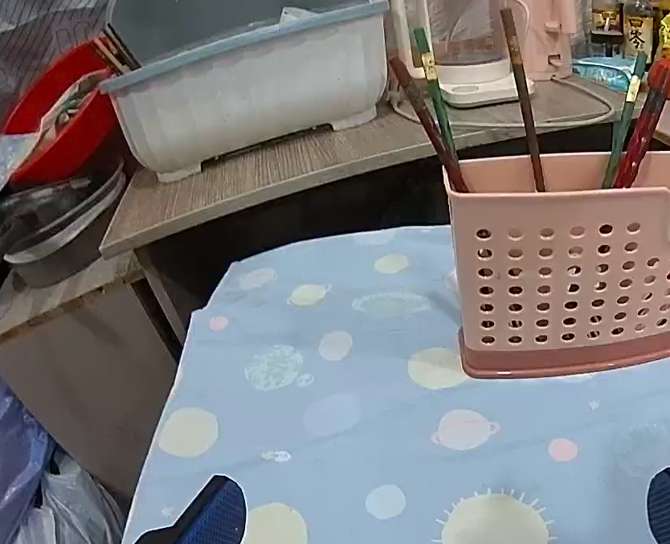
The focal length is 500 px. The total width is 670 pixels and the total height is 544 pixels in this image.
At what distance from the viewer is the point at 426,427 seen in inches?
12.47

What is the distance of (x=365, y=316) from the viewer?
433 mm

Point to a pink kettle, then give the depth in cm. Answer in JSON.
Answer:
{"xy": [542, 8], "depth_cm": 69.5}

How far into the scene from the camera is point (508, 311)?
1.020 ft

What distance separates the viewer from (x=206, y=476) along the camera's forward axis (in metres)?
0.32

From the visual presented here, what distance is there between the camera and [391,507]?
0.897 ft

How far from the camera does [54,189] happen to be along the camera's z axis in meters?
0.68

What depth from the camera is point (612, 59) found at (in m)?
0.82

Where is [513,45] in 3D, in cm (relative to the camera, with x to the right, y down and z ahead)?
(10.6, -14.9, 28.0)

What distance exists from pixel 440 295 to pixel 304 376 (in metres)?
0.14

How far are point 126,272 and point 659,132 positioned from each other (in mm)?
798

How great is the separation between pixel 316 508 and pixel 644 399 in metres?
0.23

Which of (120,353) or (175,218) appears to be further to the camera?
(120,353)

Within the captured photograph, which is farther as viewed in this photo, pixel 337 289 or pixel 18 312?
pixel 18 312

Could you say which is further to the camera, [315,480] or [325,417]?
[325,417]

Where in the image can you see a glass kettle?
[466, 40]

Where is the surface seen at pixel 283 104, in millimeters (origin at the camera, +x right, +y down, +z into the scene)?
(-78, -227, 651)

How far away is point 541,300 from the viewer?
29.9 centimetres

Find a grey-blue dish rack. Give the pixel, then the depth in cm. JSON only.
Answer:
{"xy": [249, 56], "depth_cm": 59.2}

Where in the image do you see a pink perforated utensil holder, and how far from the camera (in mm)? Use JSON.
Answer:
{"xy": [582, 281], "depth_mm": 286}

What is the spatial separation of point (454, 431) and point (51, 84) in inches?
37.16
